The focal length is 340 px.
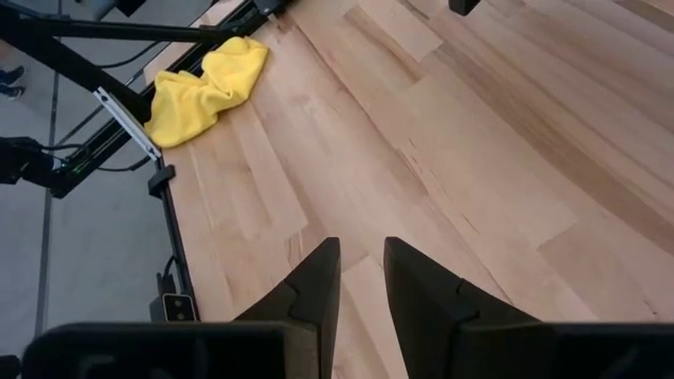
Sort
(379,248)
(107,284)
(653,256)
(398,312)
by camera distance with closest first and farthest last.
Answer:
(398,312) → (653,256) → (379,248) → (107,284)

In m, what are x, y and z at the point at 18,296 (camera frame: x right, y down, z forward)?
(-2.079, 0.686, 2.226)

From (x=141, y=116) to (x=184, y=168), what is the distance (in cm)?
18.4

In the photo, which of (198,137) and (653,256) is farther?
(198,137)

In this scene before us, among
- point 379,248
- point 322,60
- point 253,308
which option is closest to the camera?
point 253,308

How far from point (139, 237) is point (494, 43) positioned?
2.025 meters

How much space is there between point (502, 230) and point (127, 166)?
2.265 ft

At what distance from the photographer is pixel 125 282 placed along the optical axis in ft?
5.956

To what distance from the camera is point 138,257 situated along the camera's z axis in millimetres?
1846

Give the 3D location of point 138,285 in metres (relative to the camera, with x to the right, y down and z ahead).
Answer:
(-1.020, 0.488, 1.762)

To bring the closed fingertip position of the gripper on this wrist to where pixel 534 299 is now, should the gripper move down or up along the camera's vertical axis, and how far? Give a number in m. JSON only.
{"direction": "down", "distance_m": 0.077}

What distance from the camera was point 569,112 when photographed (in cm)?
34.5

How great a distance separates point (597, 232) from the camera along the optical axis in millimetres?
298

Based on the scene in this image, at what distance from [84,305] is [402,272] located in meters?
2.381

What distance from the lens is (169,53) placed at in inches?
28.84

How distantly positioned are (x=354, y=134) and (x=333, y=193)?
0.085 metres

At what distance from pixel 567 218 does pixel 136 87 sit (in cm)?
75.7

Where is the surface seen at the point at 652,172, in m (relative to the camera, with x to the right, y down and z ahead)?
(0.278, -0.017, 0.296)

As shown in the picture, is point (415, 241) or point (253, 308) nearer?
point (253, 308)

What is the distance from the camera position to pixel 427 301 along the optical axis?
0.241 ft

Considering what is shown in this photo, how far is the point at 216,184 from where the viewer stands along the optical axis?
534 mm

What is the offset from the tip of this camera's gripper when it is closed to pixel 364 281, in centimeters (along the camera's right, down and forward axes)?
(2.2, 7.9, 26.4)

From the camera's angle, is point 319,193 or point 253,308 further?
point 319,193

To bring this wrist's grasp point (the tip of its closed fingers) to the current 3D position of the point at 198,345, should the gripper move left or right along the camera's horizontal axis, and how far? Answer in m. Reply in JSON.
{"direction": "left", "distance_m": 0.025}

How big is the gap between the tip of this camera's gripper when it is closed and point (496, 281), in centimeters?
26.0

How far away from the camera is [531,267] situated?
1.017 feet

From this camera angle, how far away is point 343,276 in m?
0.386
